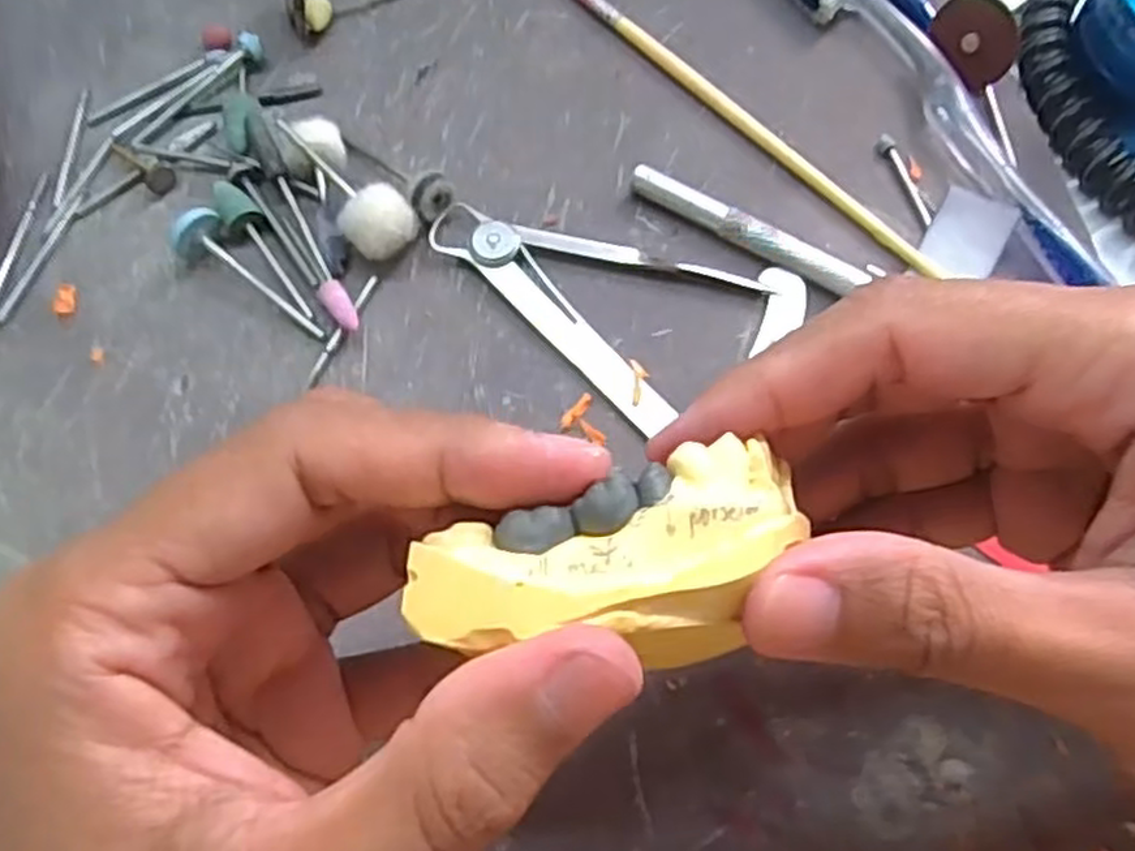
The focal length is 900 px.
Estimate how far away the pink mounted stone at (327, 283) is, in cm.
23.6
